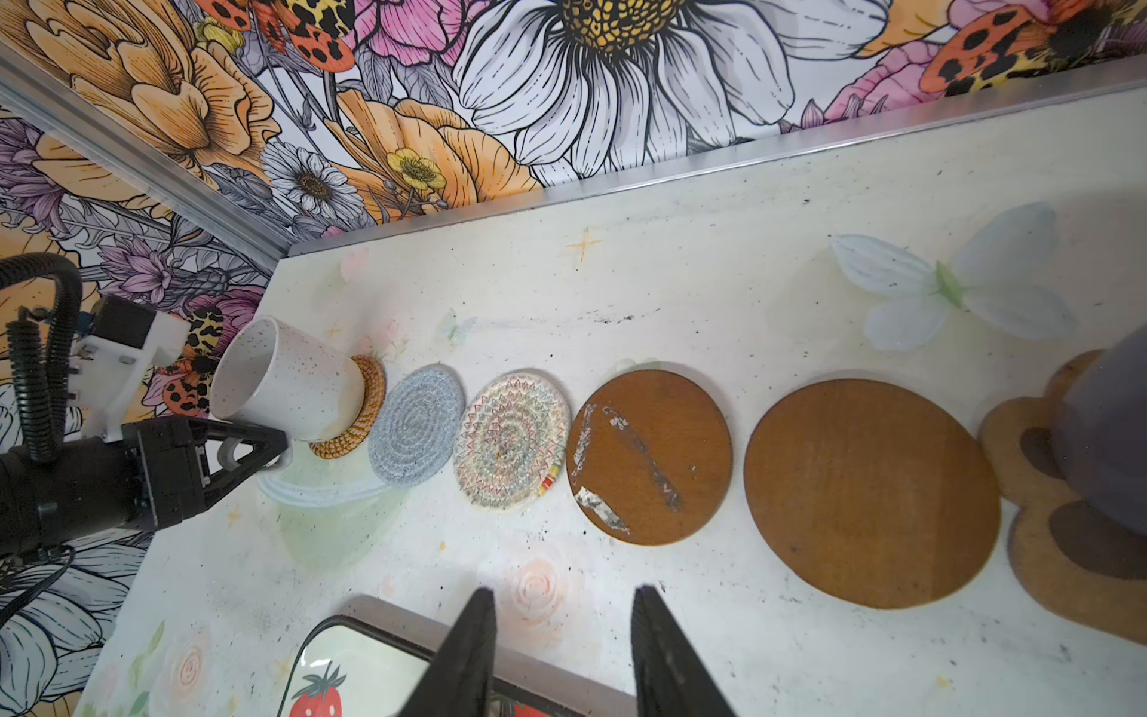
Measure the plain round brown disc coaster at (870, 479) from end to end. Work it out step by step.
Real span ~ 10.8 cm
Edge pixels: (831, 594), (912, 392)
Span in pixels = sqrt((912 - 831)**2 + (594 - 392)**2) = 218 px
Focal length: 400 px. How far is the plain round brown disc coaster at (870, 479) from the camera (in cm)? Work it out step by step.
Distance from the camera = focal length * real span / span in pixels = 400 * 10.8 / 218 = 19.8 cm
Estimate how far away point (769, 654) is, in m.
0.211
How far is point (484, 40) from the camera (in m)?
0.319
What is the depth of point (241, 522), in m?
0.435
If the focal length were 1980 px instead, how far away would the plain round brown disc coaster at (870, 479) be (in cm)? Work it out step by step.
Distance from the camera = focal length * real span / span in pixels = 1980 * 10.8 / 218 = 98.1 cm
